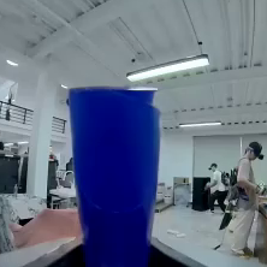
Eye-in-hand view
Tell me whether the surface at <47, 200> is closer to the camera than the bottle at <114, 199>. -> no
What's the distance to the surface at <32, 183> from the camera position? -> It's about 229.1 cm away.
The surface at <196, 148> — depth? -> It's 569.3 cm away.
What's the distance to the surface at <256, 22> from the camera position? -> Approximately 178.5 cm.
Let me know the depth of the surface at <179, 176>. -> It's roughly 578.9 cm from the lens.
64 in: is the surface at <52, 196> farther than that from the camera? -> yes
